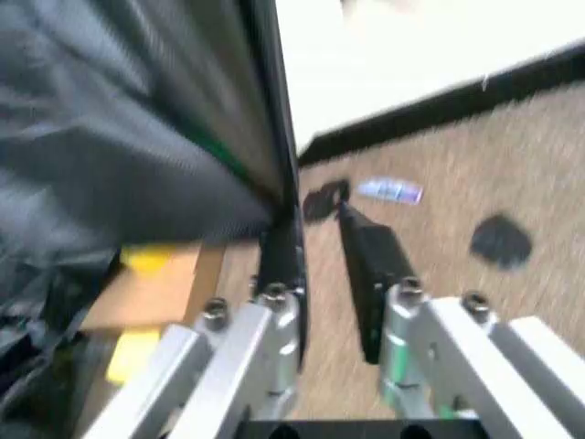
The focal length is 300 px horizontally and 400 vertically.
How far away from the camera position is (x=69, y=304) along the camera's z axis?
59.2 centimetres

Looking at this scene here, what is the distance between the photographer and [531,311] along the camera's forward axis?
326 millimetres

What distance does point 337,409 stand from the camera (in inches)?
14.75

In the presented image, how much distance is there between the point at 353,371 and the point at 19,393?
21.84 inches

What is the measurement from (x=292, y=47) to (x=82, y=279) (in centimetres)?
53.2

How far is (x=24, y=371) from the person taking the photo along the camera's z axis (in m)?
0.523

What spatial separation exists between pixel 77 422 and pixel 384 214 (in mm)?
598

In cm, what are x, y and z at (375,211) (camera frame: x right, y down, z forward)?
(14.0, -1.0, 48.3)

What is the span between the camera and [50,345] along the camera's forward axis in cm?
55.7

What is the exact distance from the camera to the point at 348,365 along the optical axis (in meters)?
0.393

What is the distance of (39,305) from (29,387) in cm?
11.7

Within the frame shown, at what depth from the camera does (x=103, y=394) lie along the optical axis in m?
0.538

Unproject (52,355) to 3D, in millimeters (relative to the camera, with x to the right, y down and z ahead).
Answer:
(-442, 190, 549)

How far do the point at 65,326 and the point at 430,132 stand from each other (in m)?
0.741

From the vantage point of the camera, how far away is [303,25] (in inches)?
17.27

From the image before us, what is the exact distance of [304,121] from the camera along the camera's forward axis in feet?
1.799

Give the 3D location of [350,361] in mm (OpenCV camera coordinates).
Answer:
(81, 141, 394)
